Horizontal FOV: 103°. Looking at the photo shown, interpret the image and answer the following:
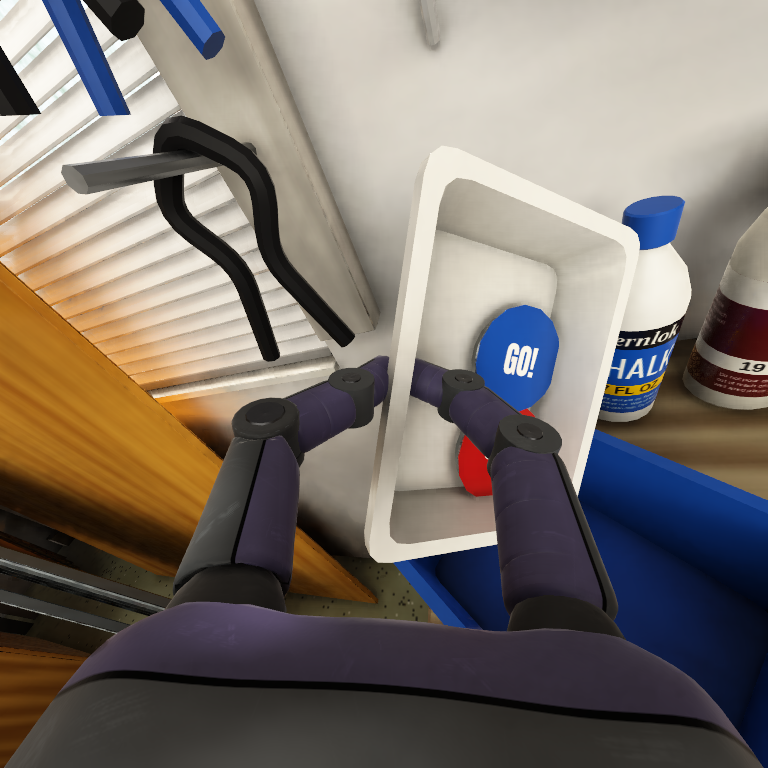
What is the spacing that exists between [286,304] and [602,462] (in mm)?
405

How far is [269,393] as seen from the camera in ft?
1.841

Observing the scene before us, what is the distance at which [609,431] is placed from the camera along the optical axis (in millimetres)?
308

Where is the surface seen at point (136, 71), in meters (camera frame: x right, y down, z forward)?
(-0.229, -0.289, 0.279)

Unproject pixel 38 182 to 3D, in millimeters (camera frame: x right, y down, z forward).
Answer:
(-425, -248, 371)

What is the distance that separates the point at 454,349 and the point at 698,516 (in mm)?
193

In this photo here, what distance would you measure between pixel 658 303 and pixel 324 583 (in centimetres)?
118.9

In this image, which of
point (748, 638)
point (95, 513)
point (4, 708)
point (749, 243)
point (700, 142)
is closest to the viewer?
point (748, 638)

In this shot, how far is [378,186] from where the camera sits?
297mm

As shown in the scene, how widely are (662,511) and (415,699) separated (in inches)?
10.55

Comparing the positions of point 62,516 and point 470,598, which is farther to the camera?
point 62,516

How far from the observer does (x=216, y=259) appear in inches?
9.45

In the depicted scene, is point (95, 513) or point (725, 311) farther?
point (95, 513)

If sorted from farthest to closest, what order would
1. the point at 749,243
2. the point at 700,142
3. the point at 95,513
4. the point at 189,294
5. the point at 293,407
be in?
the point at 95,513
the point at 189,294
the point at 700,142
the point at 749,243
the point at 293,407

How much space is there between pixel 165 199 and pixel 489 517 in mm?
299

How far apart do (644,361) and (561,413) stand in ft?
0.463

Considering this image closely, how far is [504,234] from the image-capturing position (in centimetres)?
14.7

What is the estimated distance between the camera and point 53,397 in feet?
1.662

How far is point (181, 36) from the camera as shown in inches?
8.48

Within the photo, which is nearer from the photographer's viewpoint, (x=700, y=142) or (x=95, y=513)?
(x=700, y=142)

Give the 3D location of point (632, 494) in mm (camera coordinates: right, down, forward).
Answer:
(182, 81, 221)

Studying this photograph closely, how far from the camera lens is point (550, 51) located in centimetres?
21.9

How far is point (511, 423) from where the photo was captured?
0.092 metres
